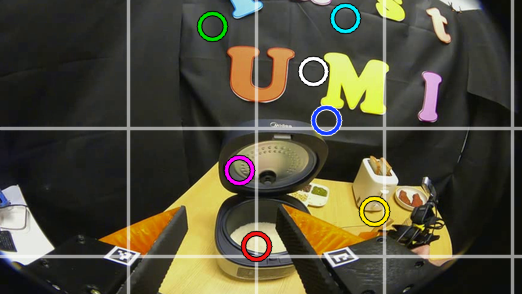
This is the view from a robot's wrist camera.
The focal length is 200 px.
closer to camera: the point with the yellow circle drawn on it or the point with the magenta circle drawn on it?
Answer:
the point with the magenta circle drawn on it
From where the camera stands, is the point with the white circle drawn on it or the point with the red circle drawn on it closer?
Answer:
the point with the red circle drawn on it
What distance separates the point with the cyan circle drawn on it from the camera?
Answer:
approximately 0.676m
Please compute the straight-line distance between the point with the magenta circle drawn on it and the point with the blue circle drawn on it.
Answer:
approximately 0.620m
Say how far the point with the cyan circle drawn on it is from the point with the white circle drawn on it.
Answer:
approximately 0.375m
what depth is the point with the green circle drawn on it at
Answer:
approximately 0.782m
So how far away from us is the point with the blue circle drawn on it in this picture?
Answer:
approximately 0.891m
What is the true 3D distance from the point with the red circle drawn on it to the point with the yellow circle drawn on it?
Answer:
approximately 0.492m
